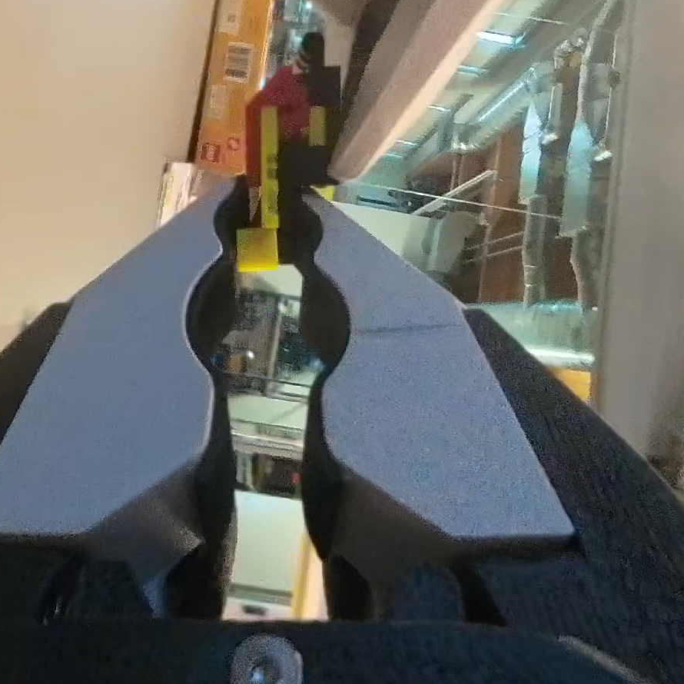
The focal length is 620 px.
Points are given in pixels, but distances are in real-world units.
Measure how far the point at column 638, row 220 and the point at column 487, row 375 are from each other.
336.8 centimetres
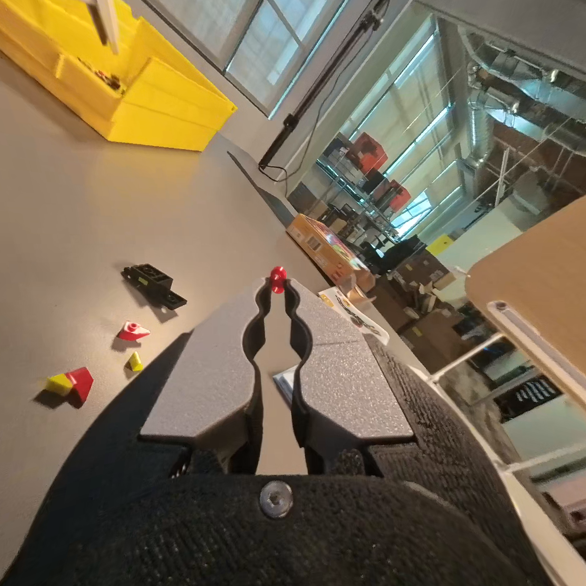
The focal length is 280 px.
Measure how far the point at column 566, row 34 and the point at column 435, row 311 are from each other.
222.9 centimetres
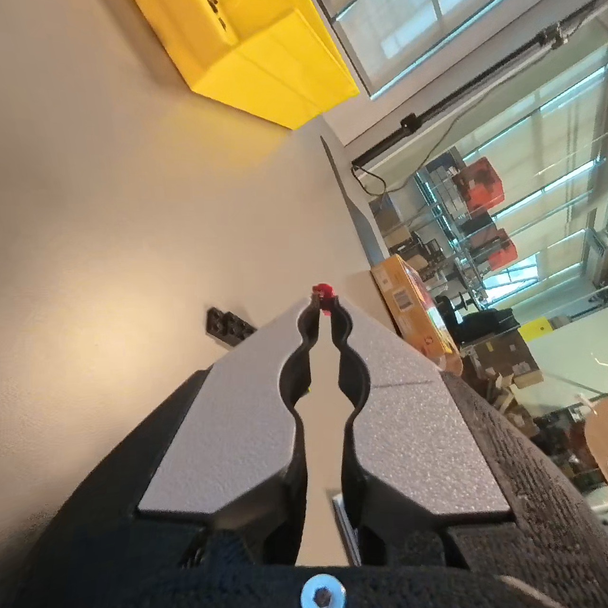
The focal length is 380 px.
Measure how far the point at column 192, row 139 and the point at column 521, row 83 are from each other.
387.5 centimetres
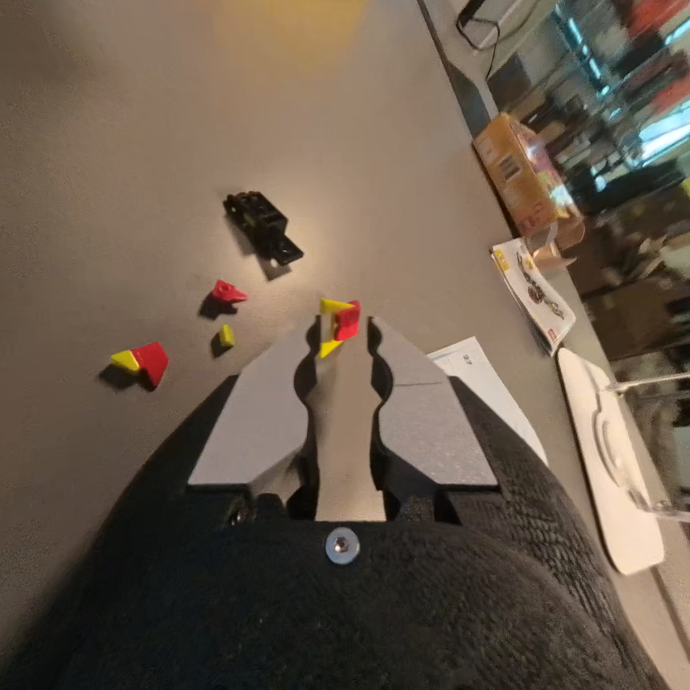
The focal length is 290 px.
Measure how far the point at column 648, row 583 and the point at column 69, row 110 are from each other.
57.6 centimetres
